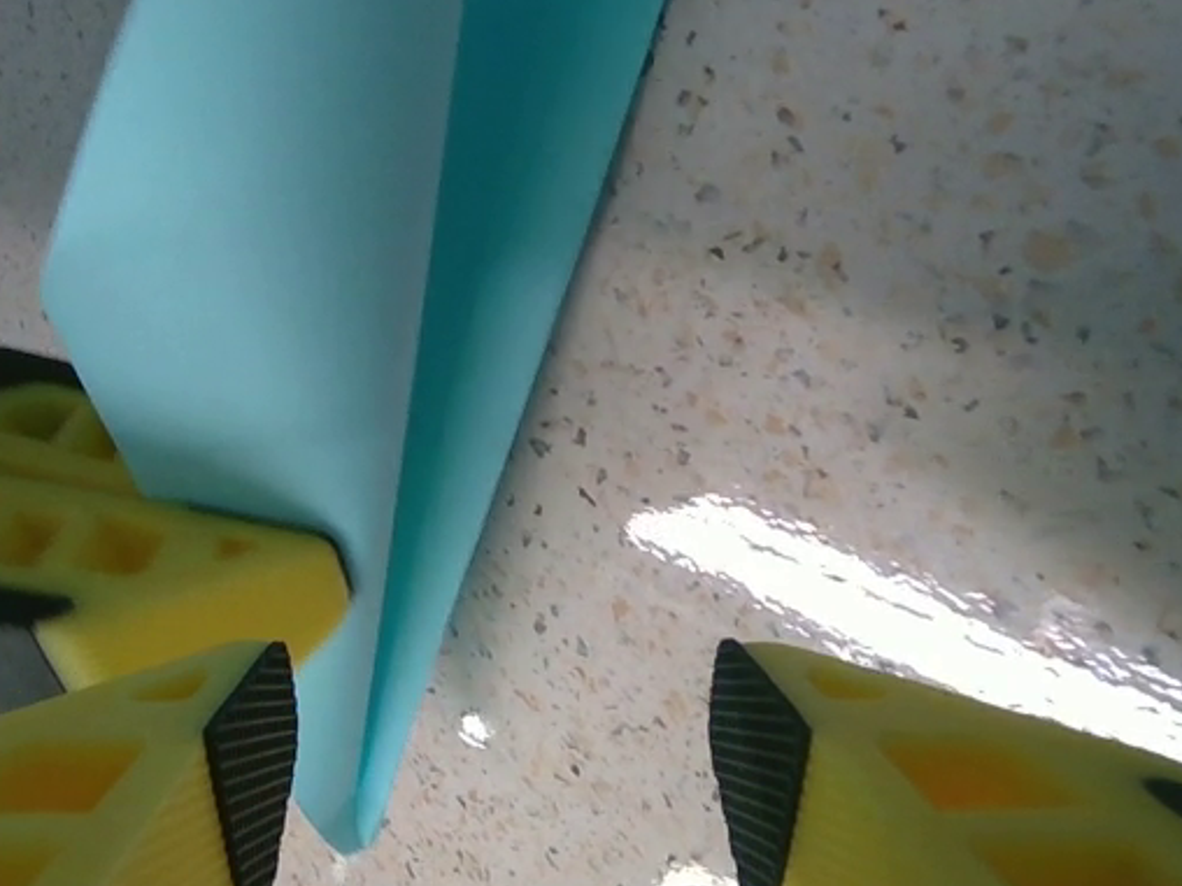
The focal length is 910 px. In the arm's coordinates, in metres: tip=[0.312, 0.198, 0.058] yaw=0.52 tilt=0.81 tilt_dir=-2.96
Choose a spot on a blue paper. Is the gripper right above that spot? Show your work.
Blue paper: at (324, 224)
Going straight down, the gripper lands at: (761, 533)
Error right in the picture ≈ -0.029 m
Error up in the picture ≈ 0.046 m
Picture right, in the arm's axes = (cos(yaw), sin(yaw)) = (cos(0.52), sin(0.52)) = (0.868, 0.497)
Picture up, in the arm's axes = (-sin(yaw), cos(yaw)) = (-0.497, 0.868)
Move = error right × picture right + error up × picture up = -0.029 × (0.868, 0.497) + 0.046 × (-0.497, 0.868) = (-0.048, 0.026) m
New position = tip + move = (0.312, 0.198) + (-0.048, 0.026) = (0.264, 0.224) m
Distance to move = √((-0.048)² + 0.026²) = 0.055 m
Lined up (within 0.02 m)? 0.055 ≥ 0.02, so no
